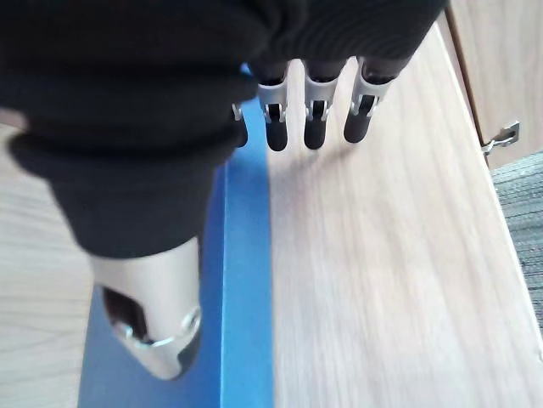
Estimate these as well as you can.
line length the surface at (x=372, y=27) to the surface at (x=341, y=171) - 0.10 metres
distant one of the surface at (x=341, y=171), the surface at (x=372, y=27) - the surface at (x=341, y=171)
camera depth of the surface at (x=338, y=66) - 0.11 metres
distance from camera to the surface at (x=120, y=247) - 0.06 metres
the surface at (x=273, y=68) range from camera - 0.11 metres
